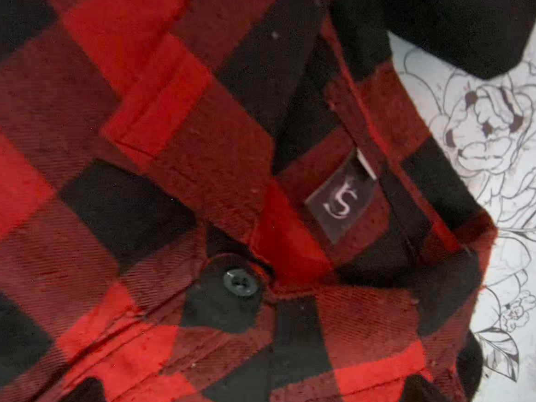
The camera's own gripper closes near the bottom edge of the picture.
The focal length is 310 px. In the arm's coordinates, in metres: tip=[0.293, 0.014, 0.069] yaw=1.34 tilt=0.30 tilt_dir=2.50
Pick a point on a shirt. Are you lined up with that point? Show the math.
Shirt: pixel (89, 117)
Where the gripper would land: (247, 351)
Gap right in the image: about -0.052 m
Gap up in the image: about 0.079 m
Image right, in the arm's axes = (cos(yaw), sin(yaw)) = (cos(1.34), sin(1.34)) = (0.229, 0.973)
Image up, in the arm's axes = (-sin(yaw), cos(yaw)) = (-0.973, 0.229)
Move = gap right * image right + gap up * image up = -0.052 * (0.229, 0.973) + 0.079 * (-0.973, 0.229) = (-0.089, -0.033) m
Goal = tip + move = (0.293, 0.014) + (-0.089, -0.033) = (0.204, -0.019) m
Length of the move = sqrt((-0.089)^2 + (-0.033)^2) = 0.095 m
Lined up (within 0.02 m)? 0.095 >= 0.02, so no
